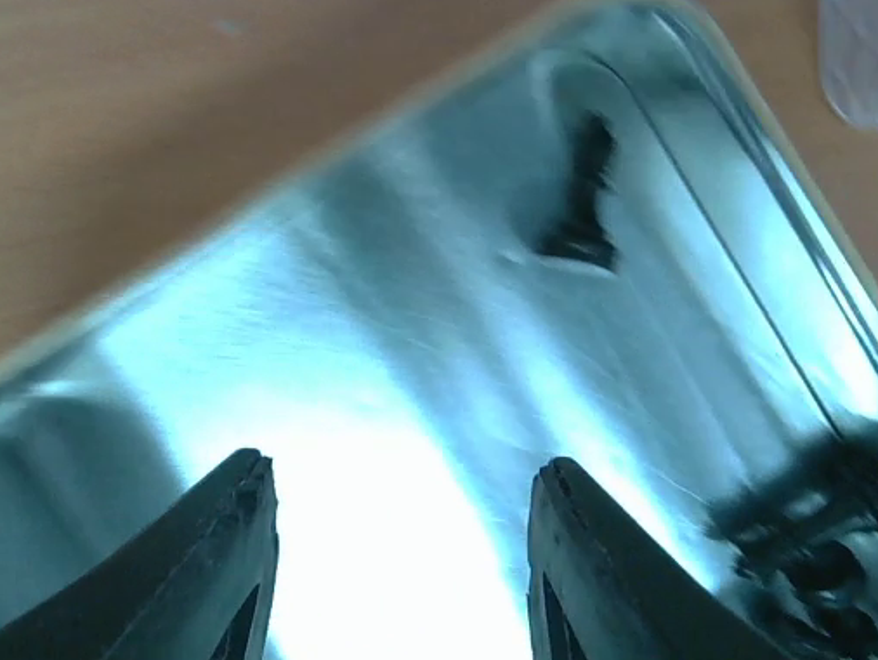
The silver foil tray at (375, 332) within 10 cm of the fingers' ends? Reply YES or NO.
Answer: YES
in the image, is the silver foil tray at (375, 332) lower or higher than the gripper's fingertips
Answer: higher
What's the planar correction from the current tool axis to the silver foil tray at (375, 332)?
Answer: 0.9 cm to the left, 2.7 cm down
